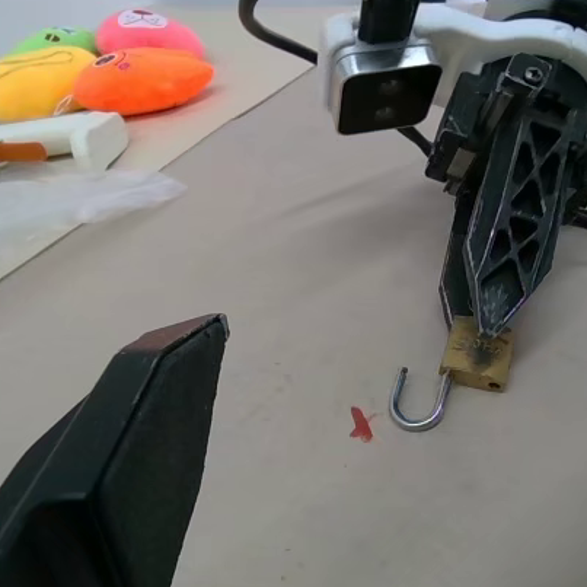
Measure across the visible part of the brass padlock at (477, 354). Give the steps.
True size ≈ 2.2 cm
Edge pixels: (447, 346), (510, 364)
Apparent size = √((510 − 447)² + (364 − 346)²) = 66 px
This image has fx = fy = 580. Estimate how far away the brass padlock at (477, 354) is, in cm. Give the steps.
Distance from the camera = focal length × true size ÷ apparent size = 580 × 2.2 ÷ 66 = 19.3 cm
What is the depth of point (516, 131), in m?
0.194
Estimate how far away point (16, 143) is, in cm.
38.2
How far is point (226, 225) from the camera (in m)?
0.305
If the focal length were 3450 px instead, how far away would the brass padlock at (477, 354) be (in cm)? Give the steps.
Distance from the camera = focal length × true size ÷ apparent size = 3450 × 2.2 ÷ 66 = 115.0 cm
